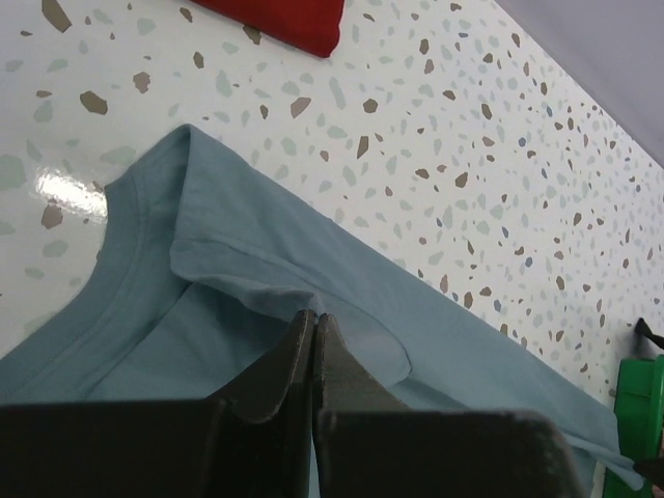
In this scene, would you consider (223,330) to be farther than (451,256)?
No

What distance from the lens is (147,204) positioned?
303mm

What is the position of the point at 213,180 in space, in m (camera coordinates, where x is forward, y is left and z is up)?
(0.315, 0.098, 0.056)

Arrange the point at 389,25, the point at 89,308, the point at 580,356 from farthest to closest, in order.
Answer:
the point at 580,356, the point at 389,25, the point at 89,308

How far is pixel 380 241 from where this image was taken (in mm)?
407

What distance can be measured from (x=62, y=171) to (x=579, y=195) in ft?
2.04

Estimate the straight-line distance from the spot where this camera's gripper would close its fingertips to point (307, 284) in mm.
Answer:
193

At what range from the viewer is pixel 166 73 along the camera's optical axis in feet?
1.04

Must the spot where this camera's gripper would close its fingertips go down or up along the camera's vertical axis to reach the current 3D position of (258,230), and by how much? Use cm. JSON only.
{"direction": "up", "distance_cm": 4.2}

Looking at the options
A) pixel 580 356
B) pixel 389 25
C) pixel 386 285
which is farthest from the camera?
pixel 580 356

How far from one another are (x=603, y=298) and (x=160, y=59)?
642 millimetres

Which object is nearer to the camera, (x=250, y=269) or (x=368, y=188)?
(x=250, y=269)

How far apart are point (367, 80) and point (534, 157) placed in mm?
268

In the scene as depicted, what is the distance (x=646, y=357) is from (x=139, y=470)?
0.82 meters

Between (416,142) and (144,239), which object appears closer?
(144,239)

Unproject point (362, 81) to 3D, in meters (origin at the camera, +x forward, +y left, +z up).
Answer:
(0.409, -0.024, 0.173)

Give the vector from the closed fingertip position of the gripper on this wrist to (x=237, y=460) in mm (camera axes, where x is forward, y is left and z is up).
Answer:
(-106, 3, 2)

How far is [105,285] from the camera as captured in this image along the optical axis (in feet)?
0.94

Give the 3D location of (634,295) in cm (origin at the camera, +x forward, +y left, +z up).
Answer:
(63.8, -47.2, -6.8)

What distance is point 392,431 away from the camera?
0.105 ft

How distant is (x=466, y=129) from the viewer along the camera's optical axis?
477mm

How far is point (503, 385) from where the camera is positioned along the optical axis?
445 mm

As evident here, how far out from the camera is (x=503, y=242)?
496mm

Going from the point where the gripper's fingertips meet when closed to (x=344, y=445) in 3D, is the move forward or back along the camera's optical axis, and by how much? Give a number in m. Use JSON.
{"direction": "back", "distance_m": 0.117}

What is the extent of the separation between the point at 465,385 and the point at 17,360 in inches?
14.93

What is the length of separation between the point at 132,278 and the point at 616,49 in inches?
25.91

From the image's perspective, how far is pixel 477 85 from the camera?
491 millimetres
